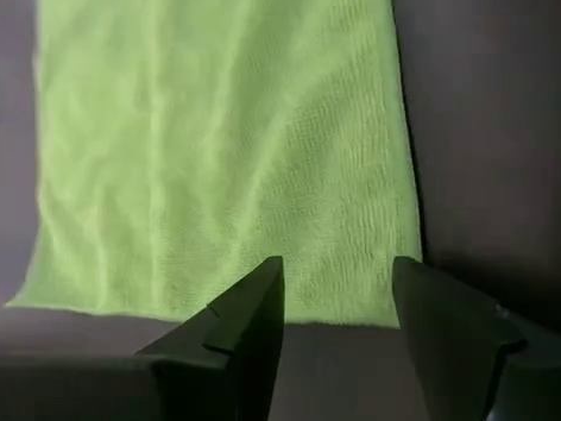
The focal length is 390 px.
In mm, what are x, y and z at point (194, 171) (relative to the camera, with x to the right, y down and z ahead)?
(-38, -17, 176)

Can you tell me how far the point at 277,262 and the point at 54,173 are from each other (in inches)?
9.03

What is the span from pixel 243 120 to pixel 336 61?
46mm

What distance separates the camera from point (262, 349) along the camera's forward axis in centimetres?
7.6

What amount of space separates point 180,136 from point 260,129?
5.1cm

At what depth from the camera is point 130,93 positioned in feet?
0.715

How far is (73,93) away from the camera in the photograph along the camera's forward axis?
256 mm

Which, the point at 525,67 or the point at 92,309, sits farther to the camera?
the point at 92,309

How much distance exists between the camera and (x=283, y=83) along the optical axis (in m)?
0.145

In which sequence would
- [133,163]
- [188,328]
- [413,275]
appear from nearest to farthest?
[188,328], [413,275], [133,163]

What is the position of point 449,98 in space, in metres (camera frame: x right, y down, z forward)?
(0.051, -0.034, 0.112)

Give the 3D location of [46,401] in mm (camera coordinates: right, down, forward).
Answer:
(-22, 18, 38)

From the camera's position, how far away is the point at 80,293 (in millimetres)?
248

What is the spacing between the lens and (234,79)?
6.24 inches

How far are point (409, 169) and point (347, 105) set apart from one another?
30mm

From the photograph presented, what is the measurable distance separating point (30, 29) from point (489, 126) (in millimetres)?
369

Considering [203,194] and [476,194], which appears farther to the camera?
[203,194]

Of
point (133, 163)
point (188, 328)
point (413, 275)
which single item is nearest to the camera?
point (188, 328)

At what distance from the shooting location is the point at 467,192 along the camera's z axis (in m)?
0.108

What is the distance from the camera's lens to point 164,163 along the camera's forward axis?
0.616ft

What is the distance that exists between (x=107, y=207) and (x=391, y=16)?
17.9 centimetres

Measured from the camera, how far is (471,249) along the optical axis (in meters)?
0.106

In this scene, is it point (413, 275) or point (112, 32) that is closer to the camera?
point (413, 275)
